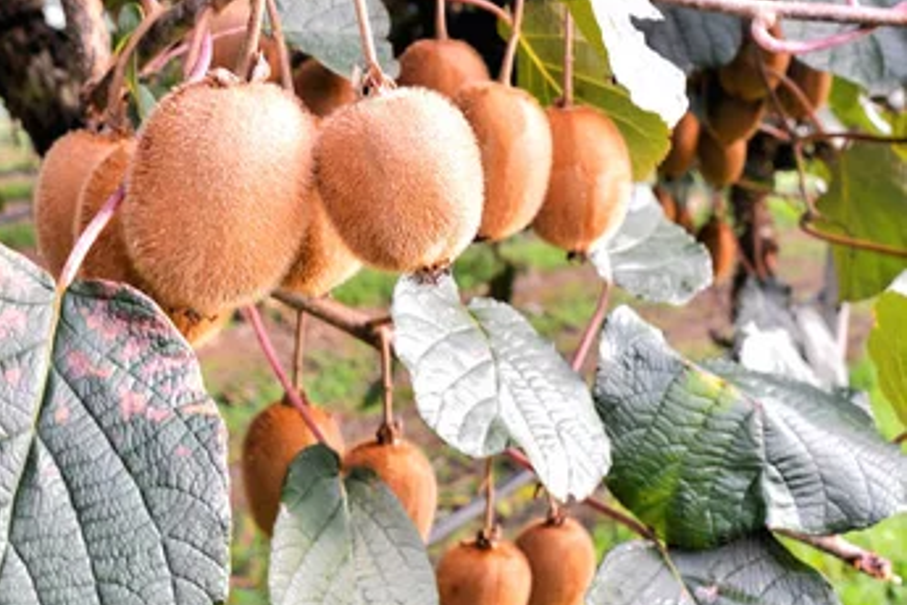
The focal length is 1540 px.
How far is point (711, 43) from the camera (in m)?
0.758
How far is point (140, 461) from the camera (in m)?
0.406
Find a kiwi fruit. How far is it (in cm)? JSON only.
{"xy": [219, 193], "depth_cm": 41.4}
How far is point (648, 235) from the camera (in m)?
0.697
